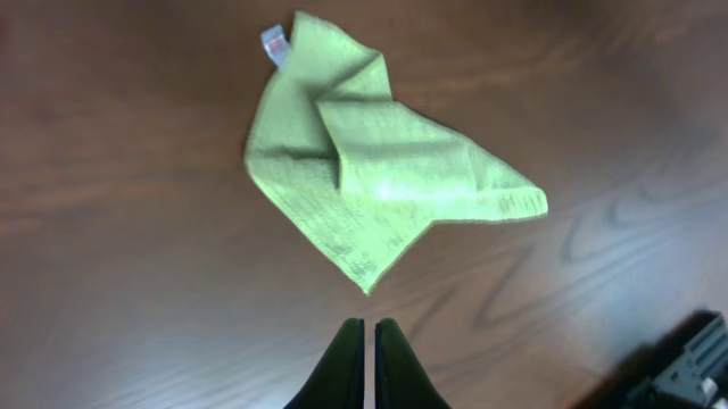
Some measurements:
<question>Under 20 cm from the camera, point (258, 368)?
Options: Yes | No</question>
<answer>No</answer>
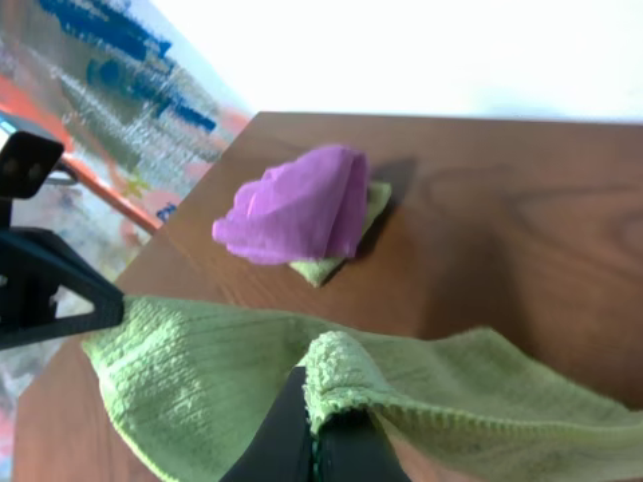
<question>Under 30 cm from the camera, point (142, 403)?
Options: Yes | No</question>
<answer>Yes</answer>
